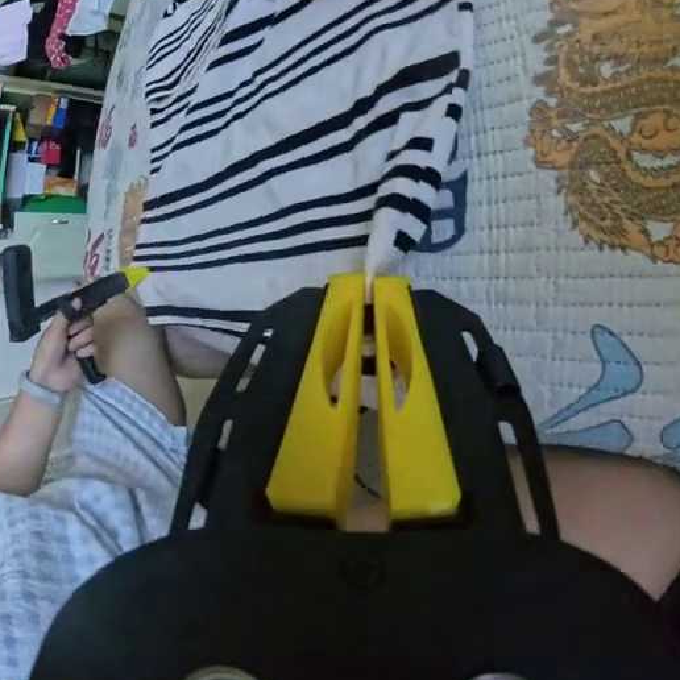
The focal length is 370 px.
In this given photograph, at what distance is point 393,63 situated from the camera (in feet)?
0.58

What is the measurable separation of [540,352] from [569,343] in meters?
0.01

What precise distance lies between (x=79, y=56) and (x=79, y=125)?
86.9cm

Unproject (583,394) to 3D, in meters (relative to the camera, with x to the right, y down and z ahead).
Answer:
(0.114, 0.029, 0.152)

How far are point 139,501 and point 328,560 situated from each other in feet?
1.37

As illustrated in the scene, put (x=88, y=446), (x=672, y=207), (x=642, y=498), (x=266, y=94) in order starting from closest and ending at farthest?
(x=672, y=207) < (x=642, y=498) < (x=266, y=94) < (x=88, y=446)

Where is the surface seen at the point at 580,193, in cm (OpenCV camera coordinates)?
(11.1, -6.5, 13.7)

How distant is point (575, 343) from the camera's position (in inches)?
5.95

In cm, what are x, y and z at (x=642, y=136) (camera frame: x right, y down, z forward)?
(13.4, -8.6, 11.1)

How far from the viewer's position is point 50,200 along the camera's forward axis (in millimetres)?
1827

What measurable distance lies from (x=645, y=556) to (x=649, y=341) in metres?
0.11

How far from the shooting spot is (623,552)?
0.439ft

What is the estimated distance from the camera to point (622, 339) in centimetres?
13.6

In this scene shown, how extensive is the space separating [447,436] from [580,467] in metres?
0.15

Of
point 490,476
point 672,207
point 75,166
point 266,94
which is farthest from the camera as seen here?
point 75,166

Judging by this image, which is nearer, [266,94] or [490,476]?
[490,476]

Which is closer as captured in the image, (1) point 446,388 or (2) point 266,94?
(1) point 446,388

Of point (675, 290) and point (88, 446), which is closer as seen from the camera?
point (675, 290)

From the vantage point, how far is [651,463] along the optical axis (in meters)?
0.14

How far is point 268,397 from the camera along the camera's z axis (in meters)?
0.08

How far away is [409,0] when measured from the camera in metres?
0.16

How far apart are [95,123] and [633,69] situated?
258.4cm

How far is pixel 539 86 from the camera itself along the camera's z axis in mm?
136
